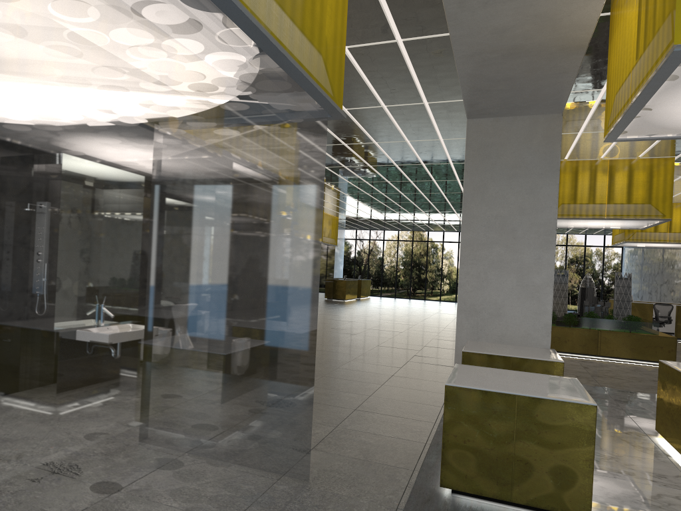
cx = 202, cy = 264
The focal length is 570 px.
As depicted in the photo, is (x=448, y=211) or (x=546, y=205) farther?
(x=448, y=211)

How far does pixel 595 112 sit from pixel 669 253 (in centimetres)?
2486

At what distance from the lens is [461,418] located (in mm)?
5697

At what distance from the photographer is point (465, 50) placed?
25.7 feet

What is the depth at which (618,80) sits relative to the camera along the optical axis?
6743 millimetres

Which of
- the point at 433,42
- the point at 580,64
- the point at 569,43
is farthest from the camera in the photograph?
the point at 433,42

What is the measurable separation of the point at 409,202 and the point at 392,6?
23.1 m

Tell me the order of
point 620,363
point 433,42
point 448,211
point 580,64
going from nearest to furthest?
point 580,64
point 433,42
point 620,363
point 448,211

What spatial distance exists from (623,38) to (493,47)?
148 centimetres

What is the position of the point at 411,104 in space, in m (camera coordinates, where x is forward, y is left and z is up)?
(12.30, -4.54, 3.47)

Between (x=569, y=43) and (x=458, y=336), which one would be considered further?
(x=458, y=336)

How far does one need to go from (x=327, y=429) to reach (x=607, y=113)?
556 centimetres

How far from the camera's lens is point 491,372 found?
21.6 ft

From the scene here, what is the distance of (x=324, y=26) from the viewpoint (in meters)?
5.32

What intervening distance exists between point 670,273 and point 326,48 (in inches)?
1344

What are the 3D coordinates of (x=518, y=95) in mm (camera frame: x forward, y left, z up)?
(9624, -5365, 2859)

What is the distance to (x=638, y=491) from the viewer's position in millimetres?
6227

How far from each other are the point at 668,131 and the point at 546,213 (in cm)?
382

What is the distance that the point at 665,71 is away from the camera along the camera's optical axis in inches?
194

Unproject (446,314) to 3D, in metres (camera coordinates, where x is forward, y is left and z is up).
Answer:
(32.54, -13.98, -2.88)

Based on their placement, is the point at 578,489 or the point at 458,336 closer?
the point at 578,489

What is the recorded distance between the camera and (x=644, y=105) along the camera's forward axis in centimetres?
590

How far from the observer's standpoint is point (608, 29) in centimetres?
815
